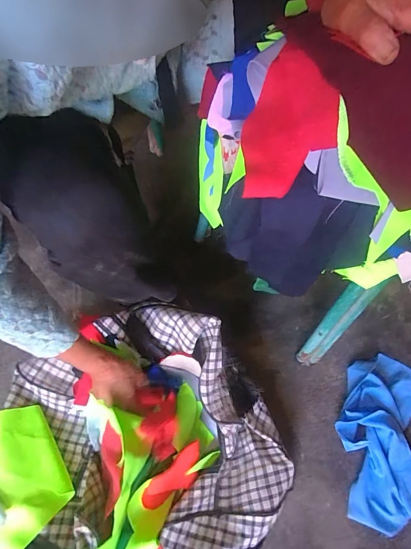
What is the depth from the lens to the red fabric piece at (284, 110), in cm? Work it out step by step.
Edge pixels: (310, 57), (247, 198)
Actual size parallel to the image plane ≈ 13.2 cm
Apparent size = √((310 - 247)² + (198 - 57)²) = 154 px
Focal length ≈ 330 px
Distance = focal length × actual size / apparent size = 330 × 13.2 / 154 = 28.3 cm
